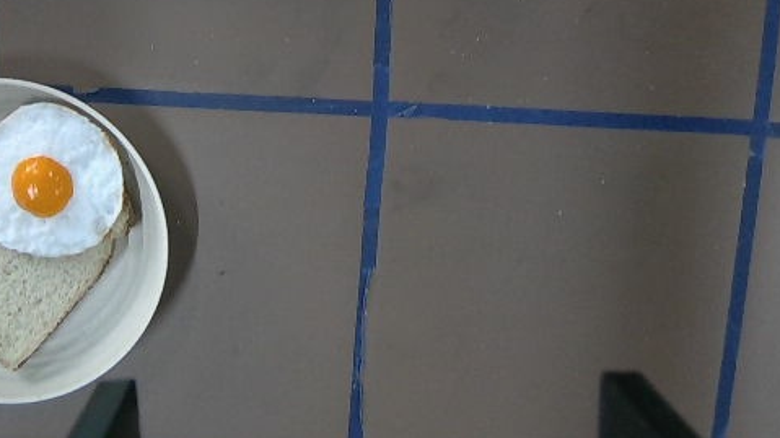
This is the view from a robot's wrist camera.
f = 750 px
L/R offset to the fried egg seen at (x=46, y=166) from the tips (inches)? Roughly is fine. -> 7 inches to the left
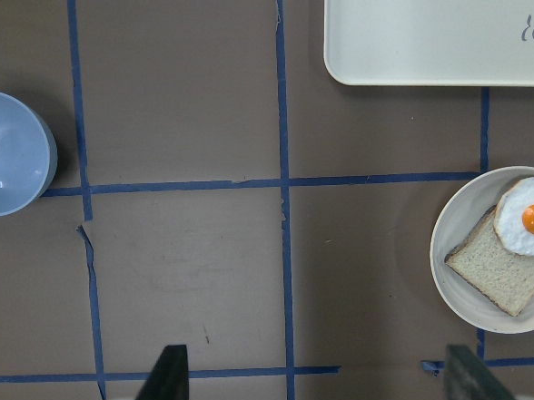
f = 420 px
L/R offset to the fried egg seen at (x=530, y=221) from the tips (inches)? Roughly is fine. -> 11 inches to the right
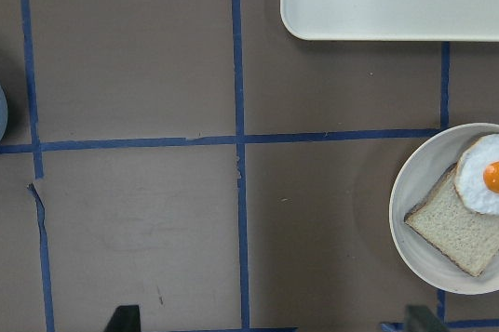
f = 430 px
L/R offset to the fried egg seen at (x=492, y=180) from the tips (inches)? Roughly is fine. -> 11 inches to the right
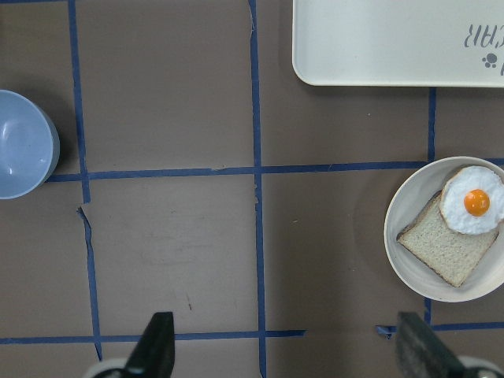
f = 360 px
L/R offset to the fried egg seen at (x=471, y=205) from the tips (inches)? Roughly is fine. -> 11 inches to the right
